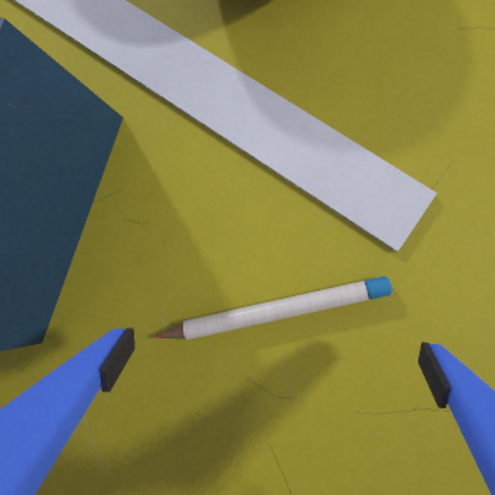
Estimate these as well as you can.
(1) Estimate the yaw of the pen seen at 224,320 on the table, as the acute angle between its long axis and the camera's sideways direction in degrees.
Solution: 12°.
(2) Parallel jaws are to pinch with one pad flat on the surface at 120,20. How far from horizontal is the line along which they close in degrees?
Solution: 90°.
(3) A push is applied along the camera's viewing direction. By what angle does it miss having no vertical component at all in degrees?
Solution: 78°.
